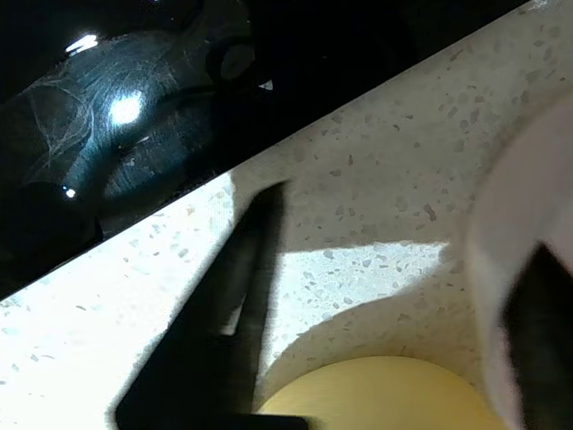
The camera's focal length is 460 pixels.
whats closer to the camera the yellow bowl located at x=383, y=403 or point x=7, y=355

the yellow bowl located at x=383, y=403

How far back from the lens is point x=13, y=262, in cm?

about 13.4 cm

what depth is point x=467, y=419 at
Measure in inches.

about 5.0 in

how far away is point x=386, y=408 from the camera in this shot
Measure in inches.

about 5.0 in

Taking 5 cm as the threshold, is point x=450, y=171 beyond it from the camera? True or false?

true

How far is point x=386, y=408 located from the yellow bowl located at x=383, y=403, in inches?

about 0.1 in

